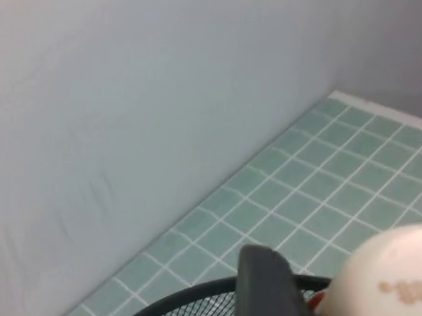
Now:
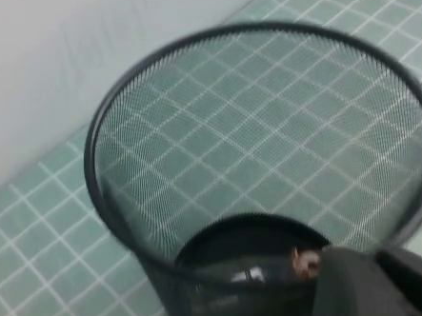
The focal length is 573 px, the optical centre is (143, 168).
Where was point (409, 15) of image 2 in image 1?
[420, 192]
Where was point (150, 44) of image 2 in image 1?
[123, 229]
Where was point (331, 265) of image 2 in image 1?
on the gripper
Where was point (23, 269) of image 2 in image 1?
out of view
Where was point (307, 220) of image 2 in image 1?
out of view
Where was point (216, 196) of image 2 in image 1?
out of view
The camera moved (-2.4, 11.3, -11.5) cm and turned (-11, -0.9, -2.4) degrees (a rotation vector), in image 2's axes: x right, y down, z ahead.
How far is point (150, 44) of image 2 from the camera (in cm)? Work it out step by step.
In image 1: (123, 229)
Lens distortion: small
Corrected for the turn = (123, 229) rotated by (11, 0.9, 2.4) degrees = (132, 118)
Parallax in y = 118 − 44 = 74 px
Pixels from centre = 118 − 168 = -50 px
Depth = (focal length × move down − pixels from centre × move ahead) / parallax = (573 × 11.3 − (-50) × (-11.5)) / 74 = (6474.9 − 575) / 74 = 5899.9 / 74 = 79.7 cm
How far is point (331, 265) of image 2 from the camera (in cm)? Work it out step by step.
In image 1: it moves with the camera, so can't triangulate
Depth ≈ 10.6 cm
